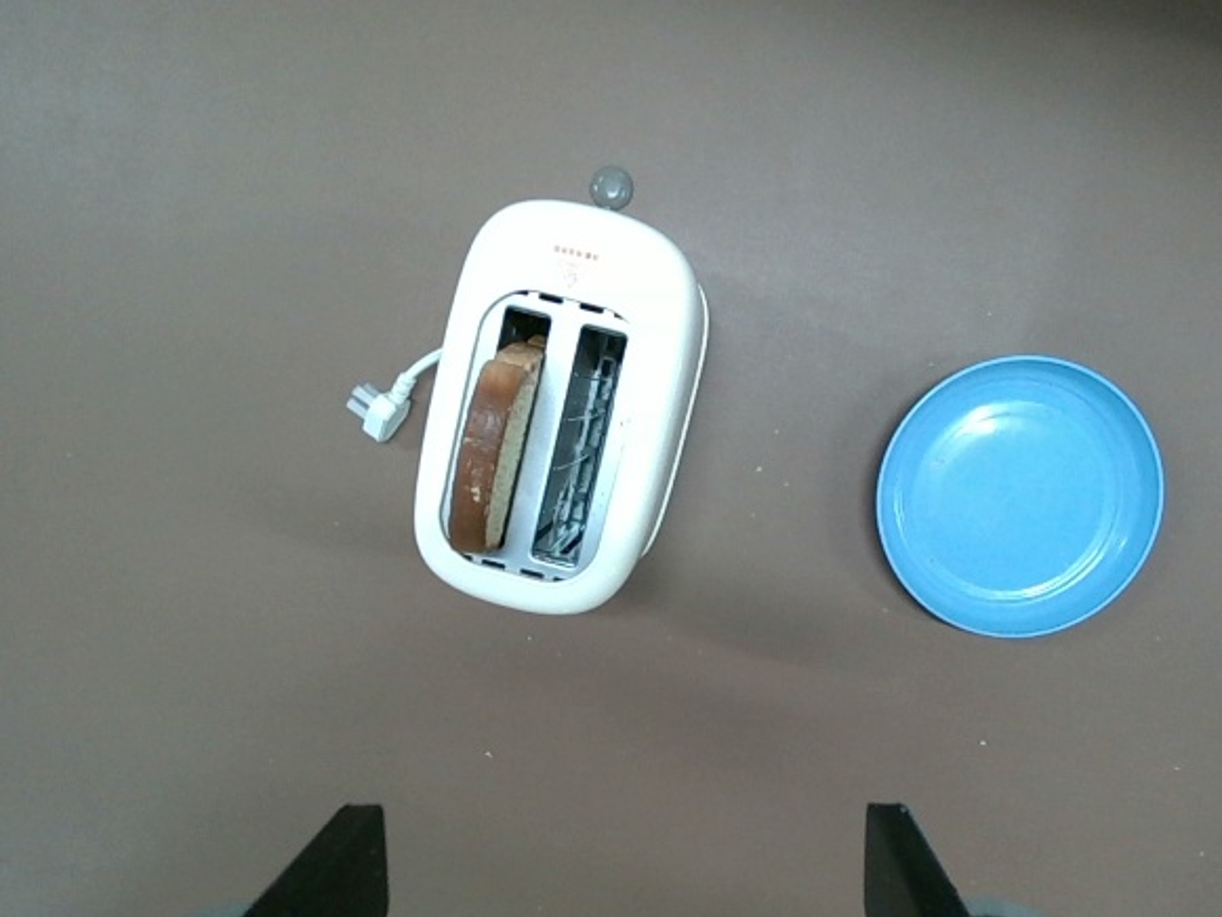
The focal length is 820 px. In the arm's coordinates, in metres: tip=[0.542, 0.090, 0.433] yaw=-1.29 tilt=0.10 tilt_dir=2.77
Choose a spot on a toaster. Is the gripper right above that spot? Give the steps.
Toaster: pixel (577, 299)
Going straight down, the gripper lands at: (702, 497)
Error right in the image ≈ -0.058 m
Error up in the image ≈ 0.129 m
Image right, in the arm's axes = (cos(yaw), sin(yaw)) = (cos(-1.29), sin(-1.29)) = (0.277, -0.961)
Image up, in the arm's axes = (-sin(yaw), cos(yaw)) = (0.961, 0.277)
Move = error right * image right + error up * image up = -0.058 * (0.277, -0.961) + 0.129 * (0.961, 0.277) = (0.108, 0.091) m
Goal = tip + move = (0.542, 0.090) + (0.108, 0.091) = (0.650, 0.181) m
Length of the move = sqrt(0.108^2 + 0.091^2) = 0.141 m
Lined up (within 0.02 m)? 0.141 >= 0.02, so no
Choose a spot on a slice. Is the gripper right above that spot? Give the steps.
Slice: pixel (507, 383)
Going straight down, the gripper lands at: (702, 497)
Error right in the image ≈ -0.083 m
Error up in the image ≈ 0.086 m
Image right, in the arm's axes = (cos(yaw), sin(yaw)) = (cos(-1.29), sin(-1.29)) = (0.277, -0.961)
Image up, in the arm's axes = (-sin(yaw), cos(yaw)) = (0.961, 0.277)
Move = error right * image right + error up * image up = -0.083 * (0.277, -0.961) + 0.086 * (0.961, 0.277) = (0.060, 0.104) m
Goal = tip + move = (0.542, 0.090) + (0.060, 0.104) = (0.602, 0.194) m
Length of the move = sqrt(0.060^2 + 0.104^2) = 0.120 m
Lined up (within 0.02 m)? 0.120 >= 0.02, so no
